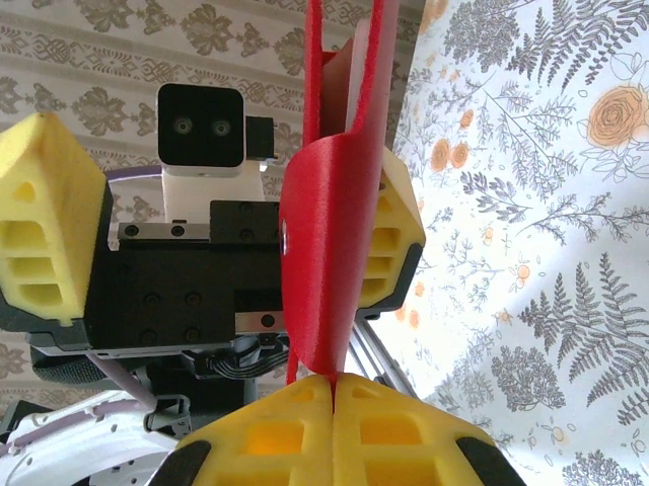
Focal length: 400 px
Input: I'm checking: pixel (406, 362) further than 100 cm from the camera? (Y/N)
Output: N
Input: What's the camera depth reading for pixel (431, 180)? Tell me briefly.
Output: Measured from the camera, pixel (431, 180) is 48.6 cm away.
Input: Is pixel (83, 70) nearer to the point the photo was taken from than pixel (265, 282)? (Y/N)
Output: N
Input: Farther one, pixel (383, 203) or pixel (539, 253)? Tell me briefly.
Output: Comparing pixel (383, 203) with pixel (539, 253), the object at greater depth is pixel (539, 253).
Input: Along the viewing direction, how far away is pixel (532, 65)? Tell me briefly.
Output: Pixel (532, 65) lies at roughly 34.0 cm from the camera.
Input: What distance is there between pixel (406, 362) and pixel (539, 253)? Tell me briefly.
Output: Pixel (406, 362) and pixel (539, 253) are 24.4 cm apart.
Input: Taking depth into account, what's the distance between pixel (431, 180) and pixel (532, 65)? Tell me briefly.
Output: The distance of pixel (431, 180) from pixel (532, 65) is about 17.3 cm.
